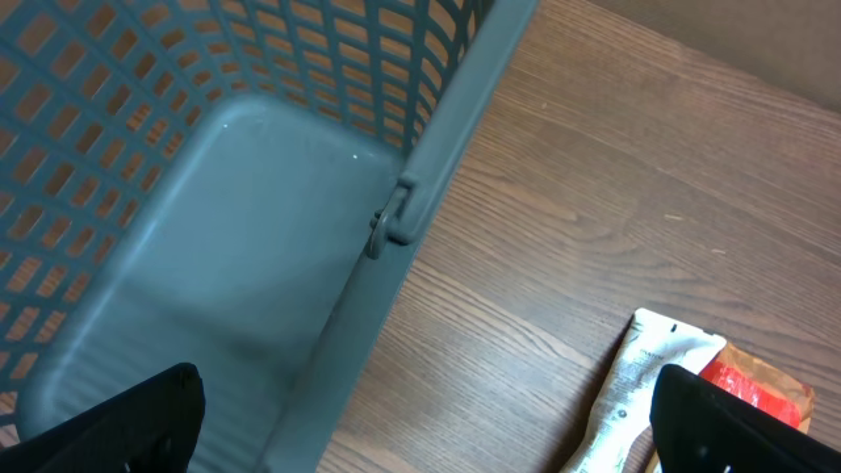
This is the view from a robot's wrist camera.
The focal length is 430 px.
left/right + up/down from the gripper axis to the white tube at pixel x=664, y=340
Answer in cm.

right 20.8 cm / down 16.8 cm

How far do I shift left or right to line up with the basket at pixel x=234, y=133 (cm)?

left 18.8 cm

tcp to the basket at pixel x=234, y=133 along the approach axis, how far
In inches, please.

14.0 in

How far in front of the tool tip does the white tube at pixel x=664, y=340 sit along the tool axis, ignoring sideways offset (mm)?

219 mm

